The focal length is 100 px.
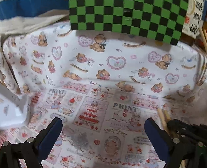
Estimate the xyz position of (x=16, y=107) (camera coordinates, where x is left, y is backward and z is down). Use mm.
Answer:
(187, -156, 48)

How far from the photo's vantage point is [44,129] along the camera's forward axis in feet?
0.252

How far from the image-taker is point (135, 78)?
0.214m

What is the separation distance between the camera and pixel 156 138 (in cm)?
7.6

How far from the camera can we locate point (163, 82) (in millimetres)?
207

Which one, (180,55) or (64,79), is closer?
(180,55)

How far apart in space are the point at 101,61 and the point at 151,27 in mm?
114

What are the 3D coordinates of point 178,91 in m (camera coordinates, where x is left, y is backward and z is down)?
(-0.195, -0.211, 0.018)

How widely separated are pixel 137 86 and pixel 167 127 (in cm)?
11.8

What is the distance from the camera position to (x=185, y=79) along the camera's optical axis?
183 mm

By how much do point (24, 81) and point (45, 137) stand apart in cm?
30.1

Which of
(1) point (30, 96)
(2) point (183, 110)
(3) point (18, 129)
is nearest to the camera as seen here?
(3) point (18, 129)

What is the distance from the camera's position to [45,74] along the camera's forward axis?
0.252 metres

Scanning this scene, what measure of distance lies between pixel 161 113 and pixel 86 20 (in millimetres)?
236

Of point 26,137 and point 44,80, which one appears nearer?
point 26,137

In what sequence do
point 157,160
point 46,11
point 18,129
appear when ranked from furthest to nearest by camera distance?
point 46,11
point 18,129
point 157,160

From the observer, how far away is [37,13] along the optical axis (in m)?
0.167

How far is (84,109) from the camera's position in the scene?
0.202 metres

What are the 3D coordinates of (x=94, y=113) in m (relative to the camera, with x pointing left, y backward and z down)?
(0.018, -0.197, 0.058)

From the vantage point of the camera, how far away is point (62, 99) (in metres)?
0.220

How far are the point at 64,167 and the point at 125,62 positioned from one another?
0.710 ft

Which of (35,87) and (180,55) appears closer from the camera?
(180,55)

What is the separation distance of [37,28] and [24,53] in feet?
0.298
